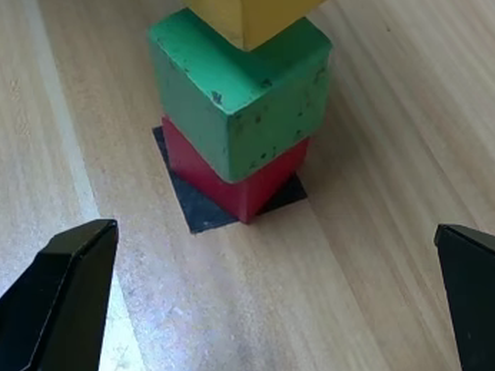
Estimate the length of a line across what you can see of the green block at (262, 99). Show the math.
Physical size ≈ 5.4 cm
Endpoints: (160, 91), (325, 105)
Size in pixels = √((325 − 160)² + (105 − 91)²) = 166 px
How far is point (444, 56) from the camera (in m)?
0.254
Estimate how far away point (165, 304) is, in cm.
20.7
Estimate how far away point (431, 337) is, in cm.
19.4
